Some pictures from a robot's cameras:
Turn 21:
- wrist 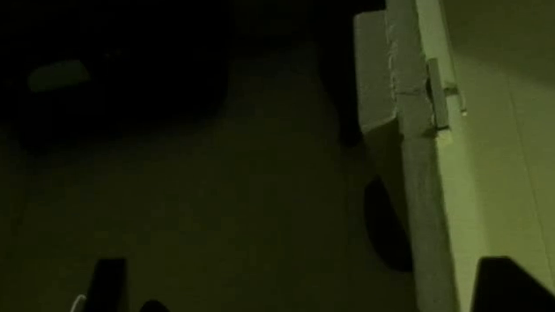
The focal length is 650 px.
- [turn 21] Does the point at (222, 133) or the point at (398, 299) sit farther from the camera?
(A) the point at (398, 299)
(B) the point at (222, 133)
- (B) the point at (222, 133)
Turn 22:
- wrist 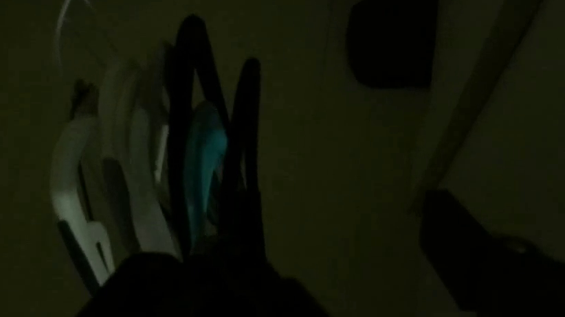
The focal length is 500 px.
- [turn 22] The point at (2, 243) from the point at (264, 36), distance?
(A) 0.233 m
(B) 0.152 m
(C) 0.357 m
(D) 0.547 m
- (D) 0.547 m
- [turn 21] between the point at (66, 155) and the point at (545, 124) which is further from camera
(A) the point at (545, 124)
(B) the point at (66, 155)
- (B) the point at (66, 155)
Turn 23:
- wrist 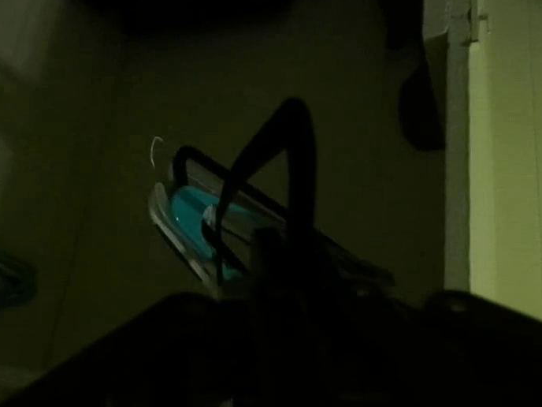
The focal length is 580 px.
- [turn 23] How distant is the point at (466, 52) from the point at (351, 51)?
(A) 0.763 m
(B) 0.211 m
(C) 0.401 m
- (A) 0.763 m
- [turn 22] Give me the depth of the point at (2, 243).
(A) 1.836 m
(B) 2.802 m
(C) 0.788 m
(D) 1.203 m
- (C) 0.788 m
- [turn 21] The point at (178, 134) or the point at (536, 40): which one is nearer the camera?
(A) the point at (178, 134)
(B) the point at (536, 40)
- (B) the point at (536, 40)
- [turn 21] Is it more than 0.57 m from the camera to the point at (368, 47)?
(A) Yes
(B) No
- (B) No
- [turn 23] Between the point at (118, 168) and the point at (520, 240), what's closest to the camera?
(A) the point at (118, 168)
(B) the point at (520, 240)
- (B) the point at (520, 240)
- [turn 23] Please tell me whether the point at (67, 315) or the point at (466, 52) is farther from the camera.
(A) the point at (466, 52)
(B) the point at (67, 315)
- (B) the point at (67, 315)
